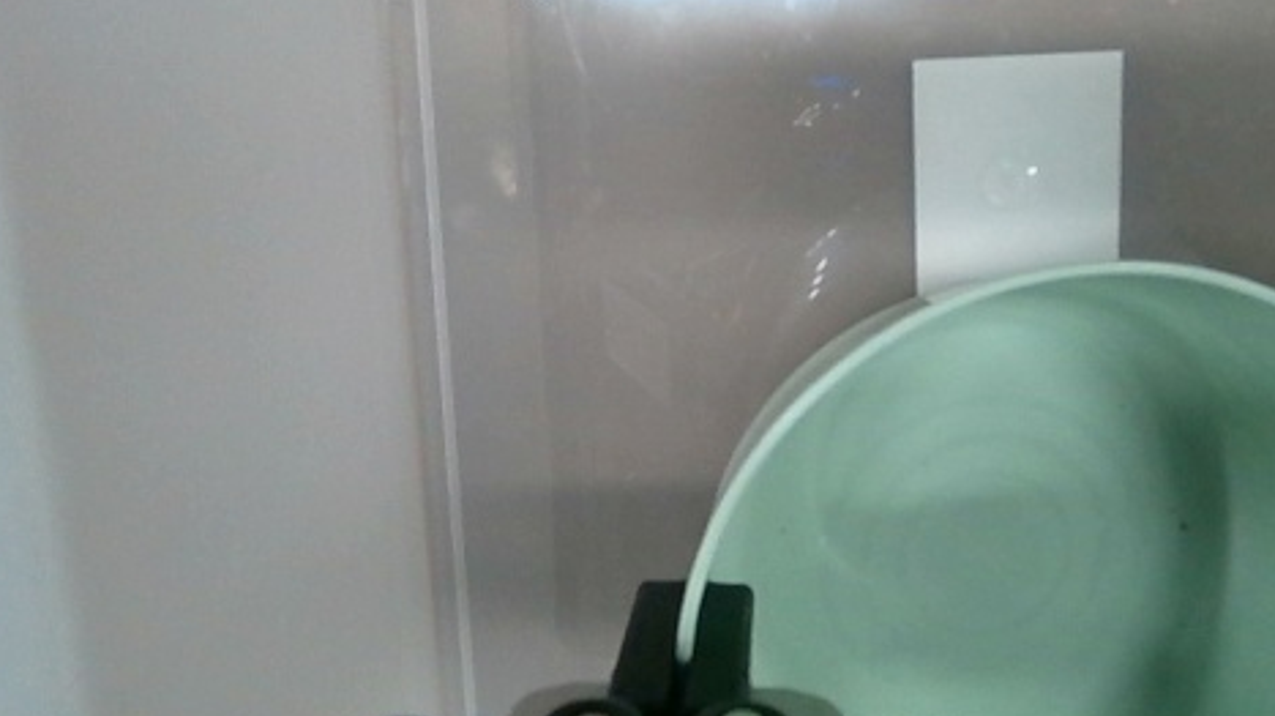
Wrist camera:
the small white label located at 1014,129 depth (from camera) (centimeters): 18
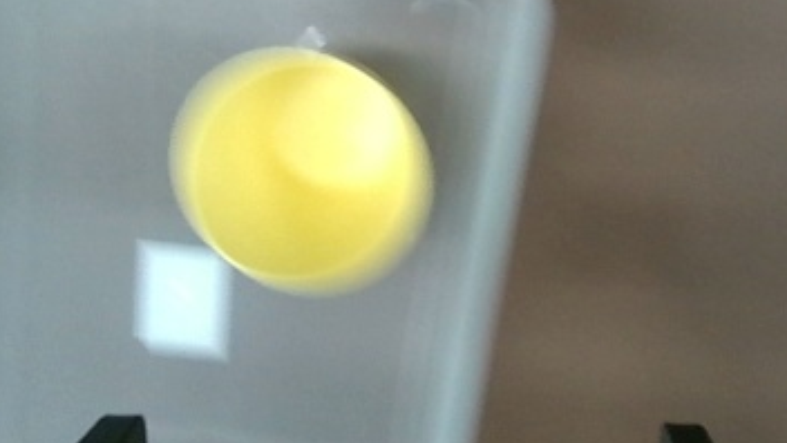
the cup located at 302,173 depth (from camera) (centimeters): 36
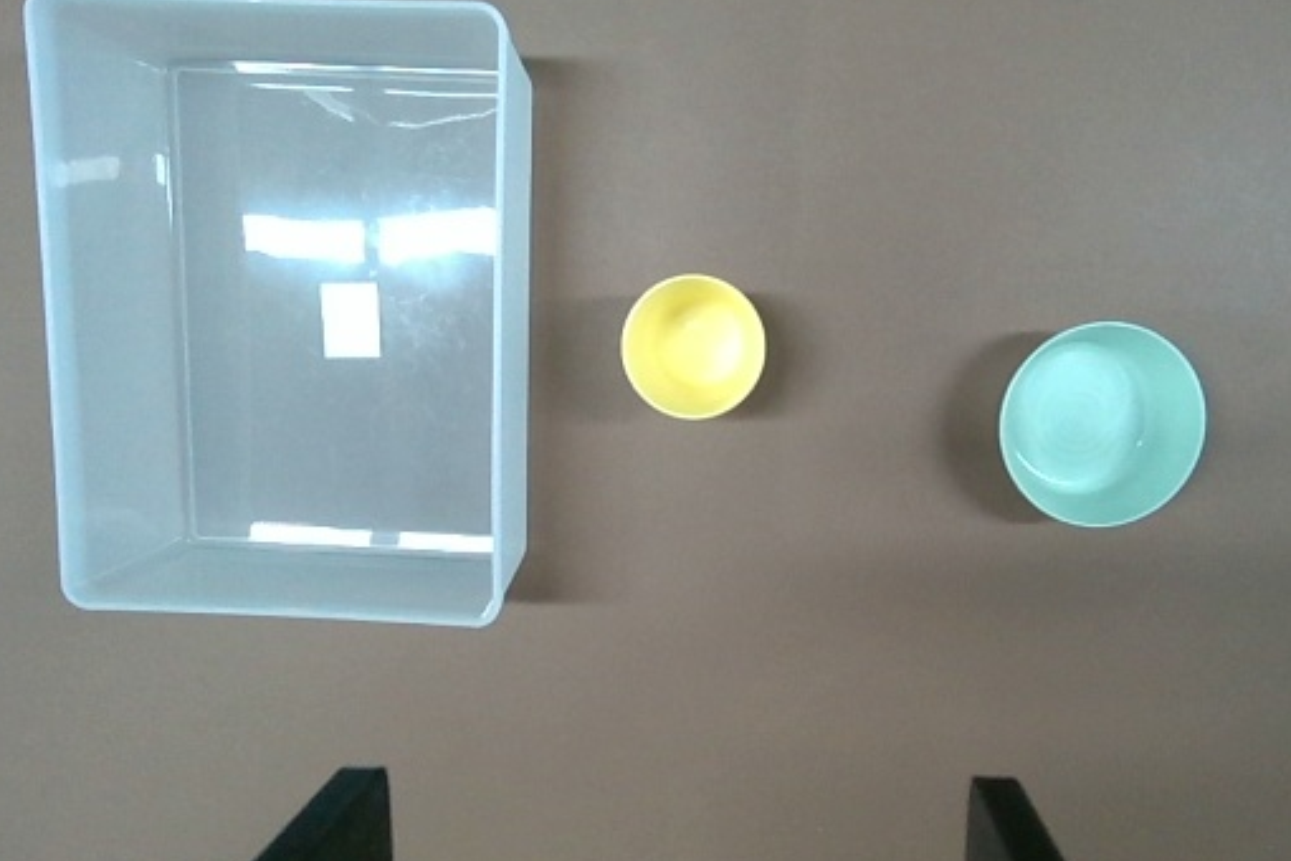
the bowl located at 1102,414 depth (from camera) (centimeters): 61
